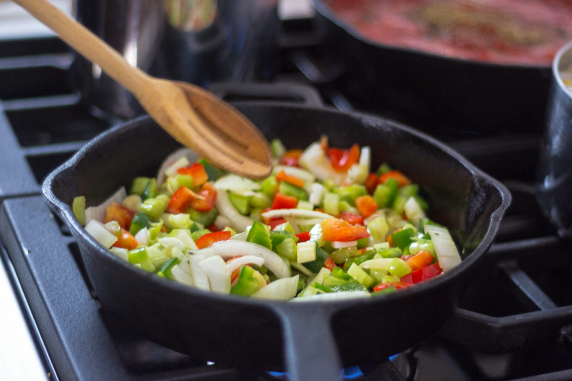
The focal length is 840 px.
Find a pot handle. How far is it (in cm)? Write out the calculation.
Pixel: (268, 92)
Endpoints: (209, 89), (321, 97)
Size in pixels = sqrt((321 - 209)**2 + (97 - 89)**2) = 112 px
Actual size ~ 9.5 cm
Distance from the camera = focal length * actual size / size in pixels = 840 * 9.5 / 112 = 71.2 cm
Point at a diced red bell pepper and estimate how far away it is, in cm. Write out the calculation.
Pixel: (342, 230)
Endpoints: (321, 228), (369, 234)
Size in pixels = sqrt((369 - 321)**2 + (234 - 228)**2) = 48 px
Actual size ~ 3.3 cm
Distance from the camera = focal length * actual size / size in pixels = 840 * 3.3 / 48 = 57.8 cm
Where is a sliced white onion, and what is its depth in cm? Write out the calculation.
Pixel: (248, 250)
Endpoints: (195, 250), (289, 268)
Size in pixels = sqrt((289 - 195)**2 + (268 - 250)**2) = 96 px
Actual size ~ 6.2 cm
Distance from the camera = focal length * actual size / size in pixels = 840 * 6.2 / 96 = 54.2 cm
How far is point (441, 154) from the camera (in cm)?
61.8
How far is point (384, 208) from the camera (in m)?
0.65
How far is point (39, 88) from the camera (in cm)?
85.0
